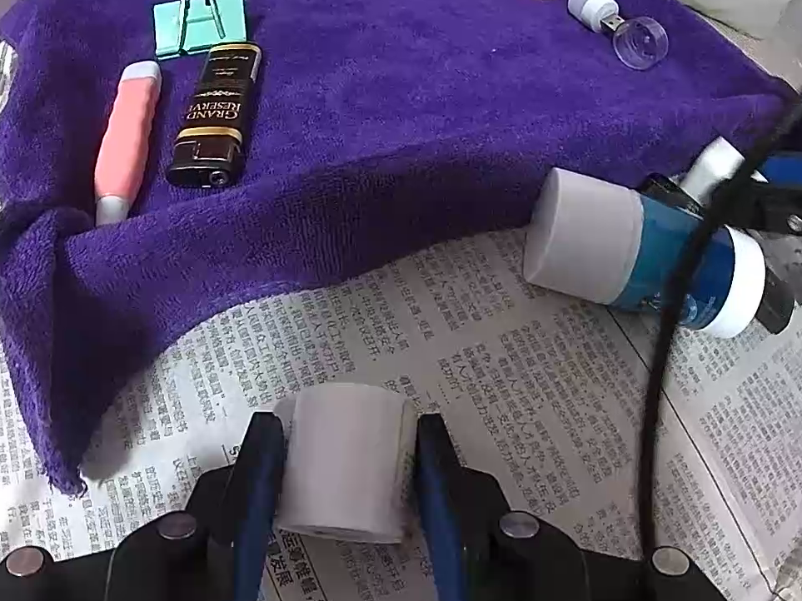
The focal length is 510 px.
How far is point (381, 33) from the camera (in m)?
0.215
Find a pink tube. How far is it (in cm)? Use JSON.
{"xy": [120, 166], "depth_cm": 15.3}
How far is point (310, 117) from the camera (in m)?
0.181
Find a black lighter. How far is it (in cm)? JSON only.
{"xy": [208, 147], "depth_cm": 15.8}
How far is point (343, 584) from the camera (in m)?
0.108
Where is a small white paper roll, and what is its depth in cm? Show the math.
Position in the image: (351, 433)
Edge pixels: (287, 453), (412, 470)
Span in pixels = sqrt((412 - 287)^2 + (470 - 453)^2) = 126 px
Actual span ≈ 2.7 cm
Distance = focal length * actual span / span in pixels = 510 * 2.7 / 126 = 10.9 cm
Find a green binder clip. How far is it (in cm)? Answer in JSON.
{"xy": [189, 27], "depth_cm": 19.8}
